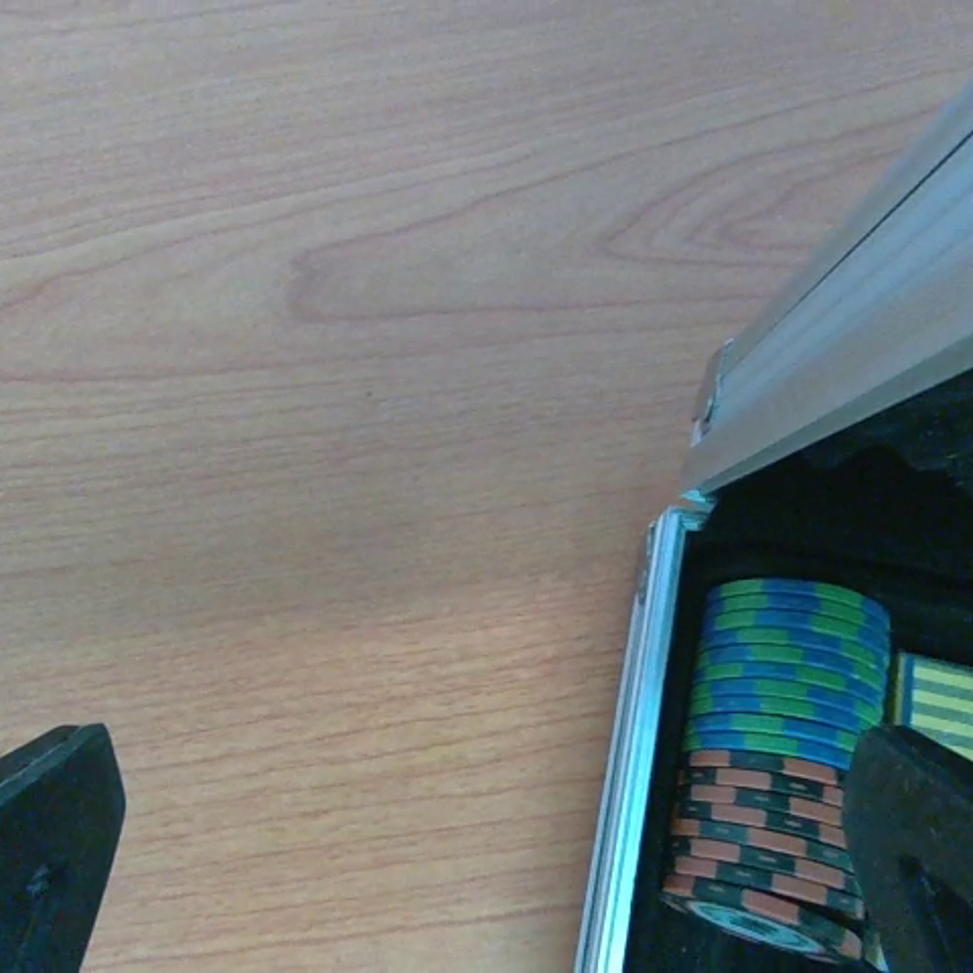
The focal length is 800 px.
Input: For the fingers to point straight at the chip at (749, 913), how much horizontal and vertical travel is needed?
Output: right: 5 centimeters, down: 7 centimeters
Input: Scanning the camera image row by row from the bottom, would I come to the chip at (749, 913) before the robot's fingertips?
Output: yes
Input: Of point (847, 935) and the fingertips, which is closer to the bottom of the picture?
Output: point (847, 935)
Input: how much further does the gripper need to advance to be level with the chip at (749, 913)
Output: 3 centimeters
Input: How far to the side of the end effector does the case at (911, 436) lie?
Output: right: 8 centimeters
